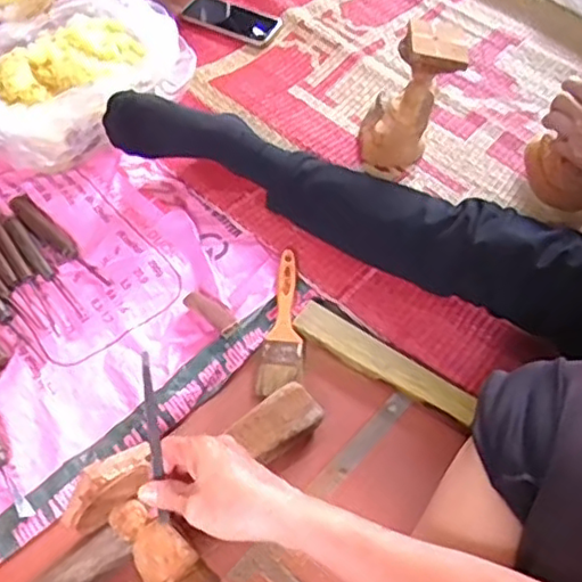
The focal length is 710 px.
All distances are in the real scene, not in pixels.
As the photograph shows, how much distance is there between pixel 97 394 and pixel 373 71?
642 millimetres

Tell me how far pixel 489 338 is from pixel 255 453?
29.9cm

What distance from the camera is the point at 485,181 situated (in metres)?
0.948

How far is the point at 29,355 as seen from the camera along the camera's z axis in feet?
2.459

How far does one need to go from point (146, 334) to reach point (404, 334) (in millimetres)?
283

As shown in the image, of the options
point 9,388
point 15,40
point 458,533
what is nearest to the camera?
point 458,533

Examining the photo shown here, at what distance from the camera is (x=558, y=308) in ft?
2.398

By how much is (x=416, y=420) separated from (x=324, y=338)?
0.425 feet

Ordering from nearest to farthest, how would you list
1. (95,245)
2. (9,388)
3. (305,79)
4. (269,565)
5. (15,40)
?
(269,565), (9,388), (95,245), (15,40), (305,79)

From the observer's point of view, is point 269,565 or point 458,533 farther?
point 269,565

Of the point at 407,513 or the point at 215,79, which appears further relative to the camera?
the point at 215,79

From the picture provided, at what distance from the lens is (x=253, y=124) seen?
3.166 ft

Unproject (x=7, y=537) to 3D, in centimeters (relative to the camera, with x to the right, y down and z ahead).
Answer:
(-25.3, 22.0, 64.4)

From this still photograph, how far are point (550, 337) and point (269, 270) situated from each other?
31.8cm

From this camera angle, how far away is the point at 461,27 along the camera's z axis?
116.7 centimetres

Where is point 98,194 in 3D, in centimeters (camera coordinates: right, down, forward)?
(-23.6, -11.9, 87.8)

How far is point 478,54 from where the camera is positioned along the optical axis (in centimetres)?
112.2

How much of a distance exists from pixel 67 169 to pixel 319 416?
18.22 inches

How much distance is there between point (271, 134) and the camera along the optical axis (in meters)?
0.958

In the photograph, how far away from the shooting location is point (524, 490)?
50.0 centimetres

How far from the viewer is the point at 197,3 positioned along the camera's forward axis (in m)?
1.182

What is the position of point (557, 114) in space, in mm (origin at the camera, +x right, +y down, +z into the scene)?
(297, -197, 787)

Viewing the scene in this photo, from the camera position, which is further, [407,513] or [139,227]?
[139,227]
